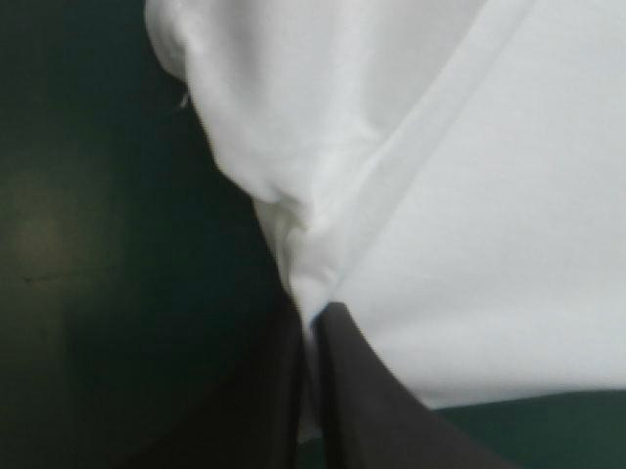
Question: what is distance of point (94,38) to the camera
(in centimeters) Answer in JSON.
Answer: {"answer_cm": 11}

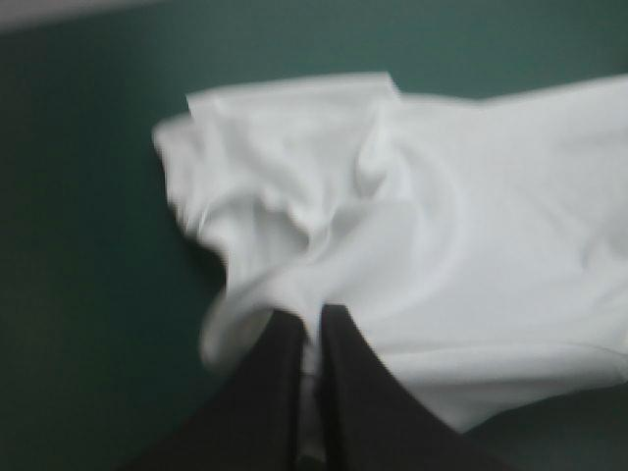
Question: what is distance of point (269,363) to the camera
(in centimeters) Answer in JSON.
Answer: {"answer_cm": 9}

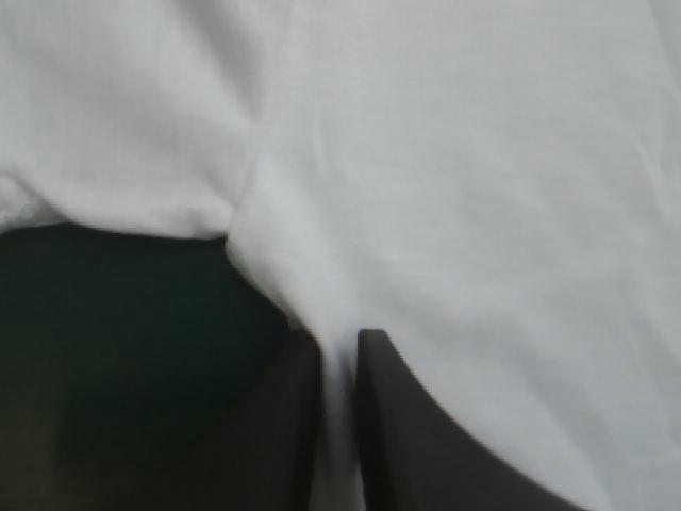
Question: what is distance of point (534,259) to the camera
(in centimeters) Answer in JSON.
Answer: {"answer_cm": 13}

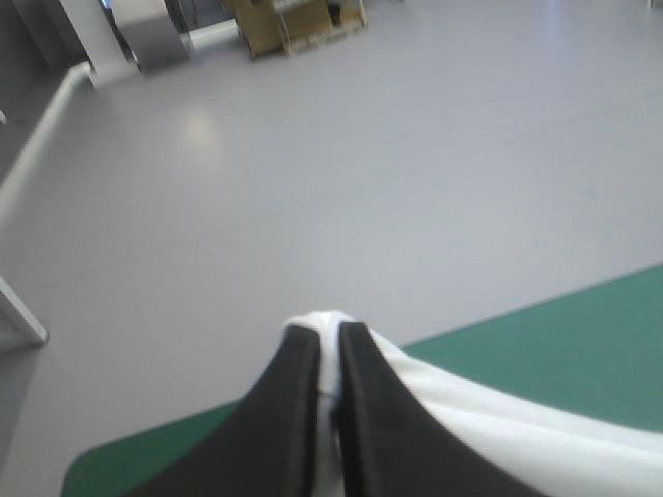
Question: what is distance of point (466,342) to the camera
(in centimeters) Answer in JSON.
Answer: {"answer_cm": 67}

